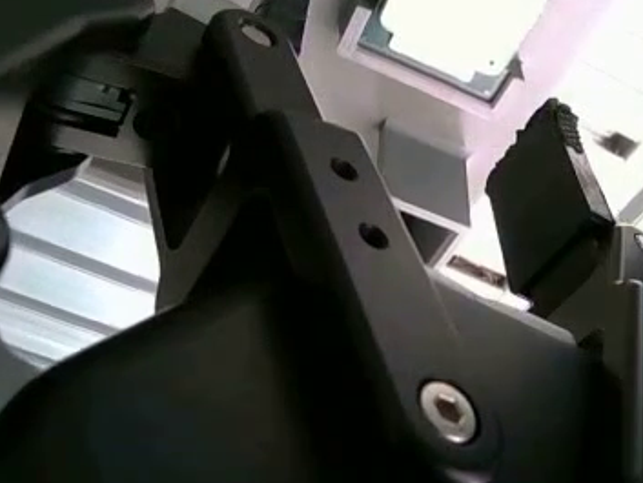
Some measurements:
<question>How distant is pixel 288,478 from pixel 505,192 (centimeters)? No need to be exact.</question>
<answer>11 centimeters.</answer>
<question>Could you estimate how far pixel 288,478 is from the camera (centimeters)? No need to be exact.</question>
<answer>7 centimeters.</answer>
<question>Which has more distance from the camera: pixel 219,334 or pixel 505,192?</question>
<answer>Pixel 505,192.</answer>
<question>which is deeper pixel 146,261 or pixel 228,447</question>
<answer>Pixel 146,261.</answer>
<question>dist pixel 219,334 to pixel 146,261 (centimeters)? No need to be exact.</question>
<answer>25 centimeters.</answer>
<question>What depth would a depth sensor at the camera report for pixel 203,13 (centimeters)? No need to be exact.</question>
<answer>13 centimeters.</answer>
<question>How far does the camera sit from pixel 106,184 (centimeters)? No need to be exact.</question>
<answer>29 centimeters.</answer>
